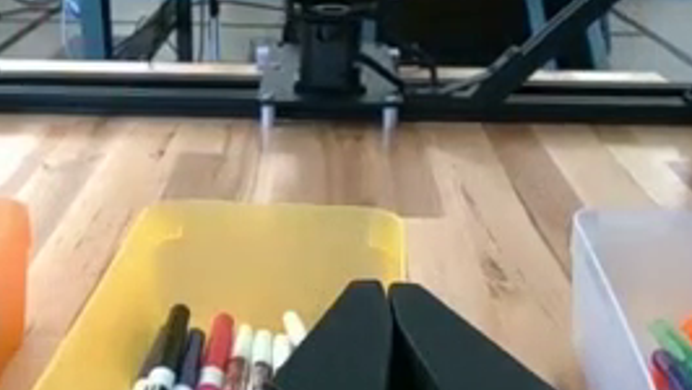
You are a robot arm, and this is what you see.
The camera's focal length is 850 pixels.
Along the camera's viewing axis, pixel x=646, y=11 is 357.0 cm out.
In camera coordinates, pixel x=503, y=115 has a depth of 75.8 cm.
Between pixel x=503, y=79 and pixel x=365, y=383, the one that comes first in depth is pixel x=365, y=383.
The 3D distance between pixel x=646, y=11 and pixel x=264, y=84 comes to 318.2 cm.
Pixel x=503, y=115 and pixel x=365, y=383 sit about 70.1 cm from each other.
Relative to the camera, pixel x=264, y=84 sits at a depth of 76.2 cm.
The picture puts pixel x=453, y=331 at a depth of 9.0 cm.
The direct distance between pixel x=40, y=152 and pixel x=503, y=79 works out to 39.8 cm.
